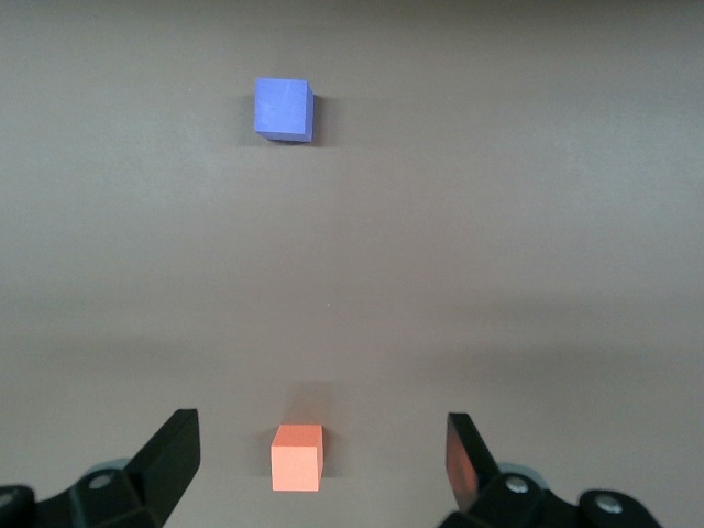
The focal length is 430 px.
Q1. 0.03 m wide hole, the orange block located at column 297, row 446 pass or not
A1. No.

Q2. If you stretched a string from the blue block located at column 282, row 99 straight to the orange block located at column 297, row 446, how long would it be (meters)? Tell me briefly.
A2. Roughly 0.428 m in a straight line.

Q3. Looking at this photo, what's the depth of the blue block located at column 282, row 99 (meters)? Tell me briefly.
A3. Somewhere near 0.485 m.

